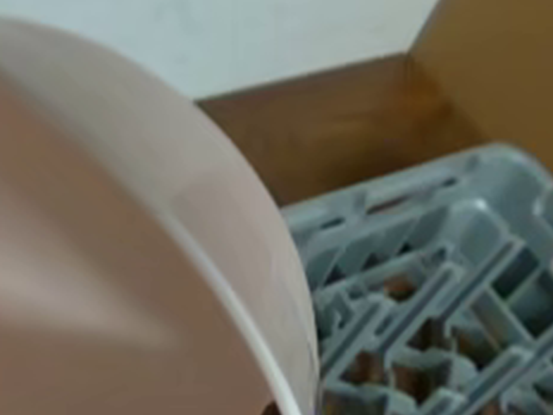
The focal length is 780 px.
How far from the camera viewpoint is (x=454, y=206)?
0.480m

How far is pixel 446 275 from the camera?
1.545 ft

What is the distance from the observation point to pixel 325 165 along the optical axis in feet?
1.806

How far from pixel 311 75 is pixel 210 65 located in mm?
118

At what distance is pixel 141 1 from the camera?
434 millimetres

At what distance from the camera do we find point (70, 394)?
14.7 centimetres

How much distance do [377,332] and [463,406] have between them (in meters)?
0.062

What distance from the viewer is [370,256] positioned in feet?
1.526

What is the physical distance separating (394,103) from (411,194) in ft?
0.637

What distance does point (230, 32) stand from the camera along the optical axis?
506 millimetres

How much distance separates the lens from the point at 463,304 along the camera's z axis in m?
0.471

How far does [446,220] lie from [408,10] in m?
0.225

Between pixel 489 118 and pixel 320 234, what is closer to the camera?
pixel 320 234

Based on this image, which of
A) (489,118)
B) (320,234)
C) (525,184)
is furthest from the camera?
(489,118)

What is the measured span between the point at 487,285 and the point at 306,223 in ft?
0.586

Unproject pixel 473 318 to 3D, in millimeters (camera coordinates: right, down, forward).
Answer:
(122, 68, 478)

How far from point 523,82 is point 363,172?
6.00 inches

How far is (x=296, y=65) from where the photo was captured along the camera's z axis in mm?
590

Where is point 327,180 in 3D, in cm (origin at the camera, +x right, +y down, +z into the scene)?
(3.7, -2.0, 54.2)

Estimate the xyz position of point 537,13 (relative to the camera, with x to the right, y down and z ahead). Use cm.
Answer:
(19.8, -14.7, 57.3)

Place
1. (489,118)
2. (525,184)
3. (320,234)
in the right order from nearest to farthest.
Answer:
(320,234)
(525,184)
(489,118)

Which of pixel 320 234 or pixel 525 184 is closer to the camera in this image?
pixel 320 234
